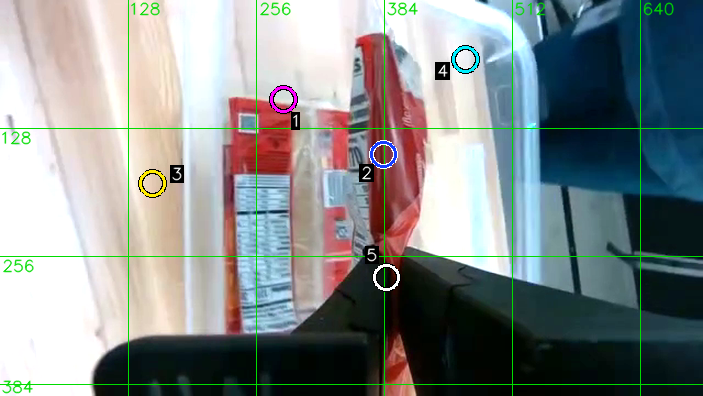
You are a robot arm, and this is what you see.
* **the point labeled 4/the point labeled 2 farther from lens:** the point labeled 4
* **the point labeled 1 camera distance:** 28.5cm
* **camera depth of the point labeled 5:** 8.1cm
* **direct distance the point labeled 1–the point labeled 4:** 22.5cm
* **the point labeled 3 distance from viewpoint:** 23.9cm
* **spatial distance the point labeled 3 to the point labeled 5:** 21.6cm
